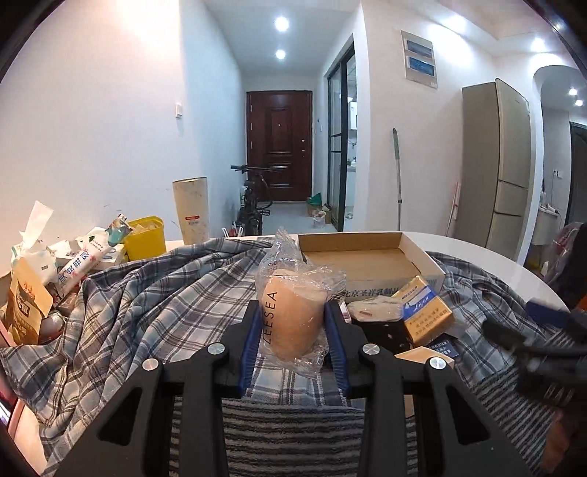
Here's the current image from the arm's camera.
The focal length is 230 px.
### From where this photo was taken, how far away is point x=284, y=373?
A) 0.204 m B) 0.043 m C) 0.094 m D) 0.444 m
A

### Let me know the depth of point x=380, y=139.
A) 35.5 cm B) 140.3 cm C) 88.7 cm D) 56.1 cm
B

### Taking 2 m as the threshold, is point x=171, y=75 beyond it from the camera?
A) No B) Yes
A

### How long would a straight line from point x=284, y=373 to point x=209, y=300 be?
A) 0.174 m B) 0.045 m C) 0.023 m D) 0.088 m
A

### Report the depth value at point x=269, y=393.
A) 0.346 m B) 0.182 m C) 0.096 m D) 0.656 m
B

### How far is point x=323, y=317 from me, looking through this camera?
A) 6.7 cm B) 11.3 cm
B

